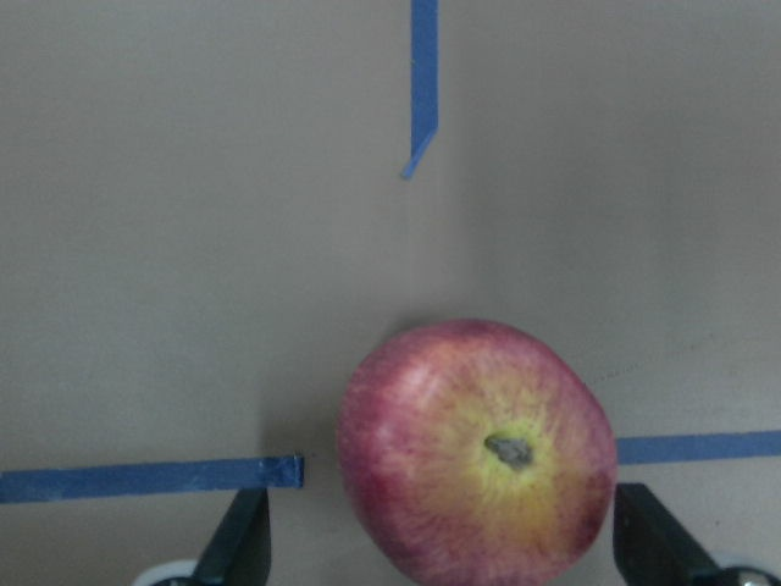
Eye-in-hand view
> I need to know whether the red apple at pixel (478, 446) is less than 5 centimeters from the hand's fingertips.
yes
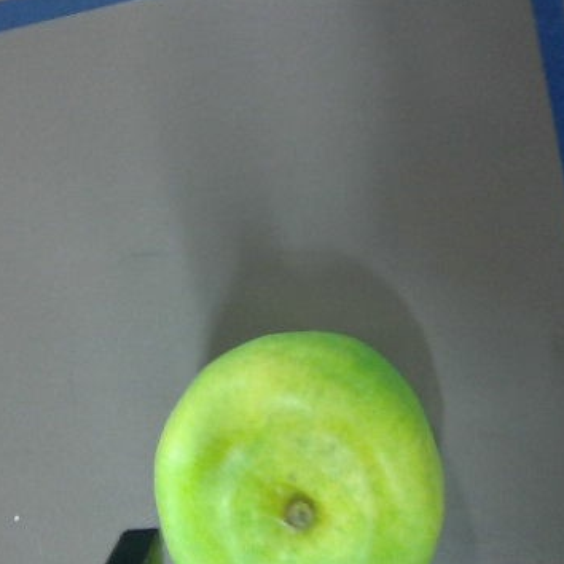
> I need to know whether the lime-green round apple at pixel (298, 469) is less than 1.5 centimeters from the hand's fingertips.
no
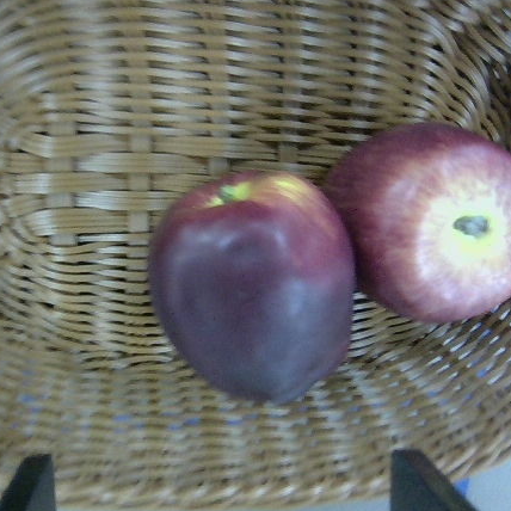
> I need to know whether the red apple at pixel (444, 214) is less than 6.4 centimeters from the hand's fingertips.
no
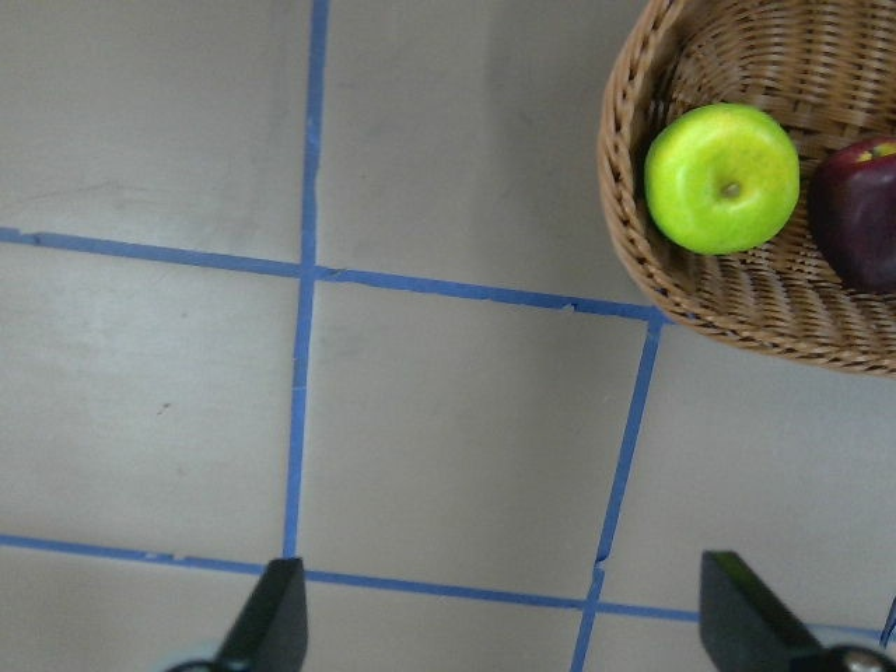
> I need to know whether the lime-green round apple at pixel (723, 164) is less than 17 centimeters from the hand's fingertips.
no
